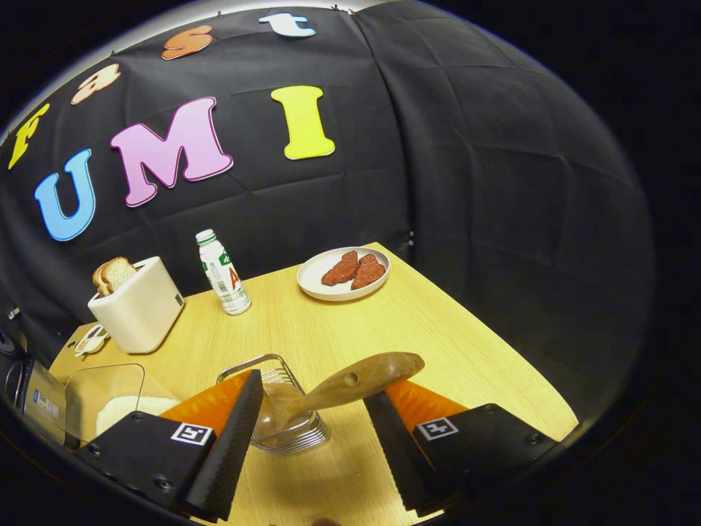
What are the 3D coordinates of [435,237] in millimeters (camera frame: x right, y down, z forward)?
(335, -111, 882)

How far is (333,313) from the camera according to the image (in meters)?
0.423

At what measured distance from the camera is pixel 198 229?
604 millimetres

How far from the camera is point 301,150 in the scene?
2.177ft

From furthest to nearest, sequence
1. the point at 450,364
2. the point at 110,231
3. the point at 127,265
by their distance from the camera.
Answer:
the point at 110,231
the point at 127,265
the point at 450,364

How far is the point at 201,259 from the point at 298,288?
0.227m

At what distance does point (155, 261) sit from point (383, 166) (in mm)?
809

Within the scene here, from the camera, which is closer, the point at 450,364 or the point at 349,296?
the point at 450,364

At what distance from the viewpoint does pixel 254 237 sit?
0.696 m

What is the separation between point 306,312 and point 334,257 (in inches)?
8.56

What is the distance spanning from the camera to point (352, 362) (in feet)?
1.008

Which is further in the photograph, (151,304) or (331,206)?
(331,206)

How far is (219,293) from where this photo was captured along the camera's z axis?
0.432m

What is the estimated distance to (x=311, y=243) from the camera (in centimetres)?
78.9

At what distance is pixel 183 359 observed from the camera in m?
0.327

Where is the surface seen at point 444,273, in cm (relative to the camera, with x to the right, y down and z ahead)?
(38.1, 4.5, 90.3)

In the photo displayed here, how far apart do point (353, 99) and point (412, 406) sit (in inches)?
37.19

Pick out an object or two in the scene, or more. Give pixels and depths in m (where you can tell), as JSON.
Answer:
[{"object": "bench", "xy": [424, 321], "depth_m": 0.365}, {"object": "chopstick holder", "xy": [304, 437], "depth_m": 0.154}, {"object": "clear rice container", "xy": [113, 410]}, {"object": "wooden spoon", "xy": [344, 388]}]
